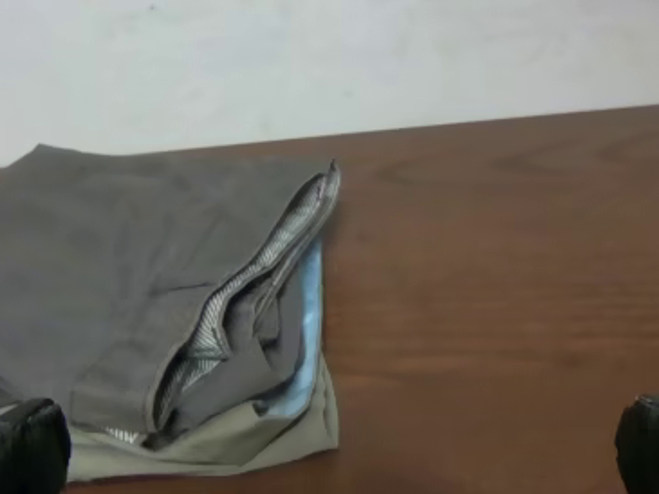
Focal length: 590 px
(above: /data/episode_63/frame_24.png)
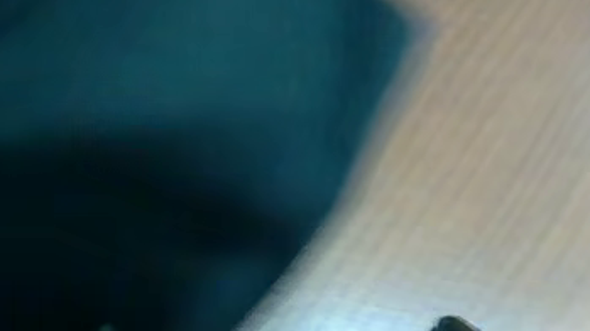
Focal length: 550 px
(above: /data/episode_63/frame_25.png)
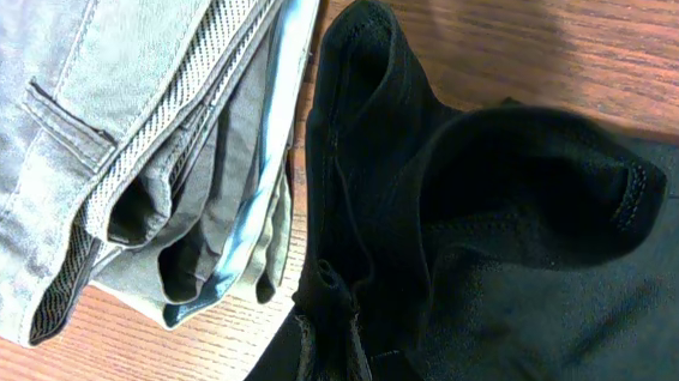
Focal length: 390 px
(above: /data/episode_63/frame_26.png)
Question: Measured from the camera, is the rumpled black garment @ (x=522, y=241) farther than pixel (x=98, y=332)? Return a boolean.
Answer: false

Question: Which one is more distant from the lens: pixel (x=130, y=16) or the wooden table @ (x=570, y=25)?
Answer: the wooden table @ (x=570, y=25)

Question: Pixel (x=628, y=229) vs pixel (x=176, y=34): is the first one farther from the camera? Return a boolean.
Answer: true

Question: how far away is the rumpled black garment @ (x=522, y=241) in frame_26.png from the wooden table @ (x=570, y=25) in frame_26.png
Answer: approx. 10.0 centimetres

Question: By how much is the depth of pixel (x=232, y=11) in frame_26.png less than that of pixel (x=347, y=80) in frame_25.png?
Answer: 2.4 centimetres

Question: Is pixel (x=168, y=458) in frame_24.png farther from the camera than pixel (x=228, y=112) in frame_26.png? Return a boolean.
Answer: true

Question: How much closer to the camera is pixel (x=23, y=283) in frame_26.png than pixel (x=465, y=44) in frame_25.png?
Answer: 3.6 centimetres

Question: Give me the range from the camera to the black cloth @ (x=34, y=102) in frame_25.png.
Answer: approx. 12.7 centimetres

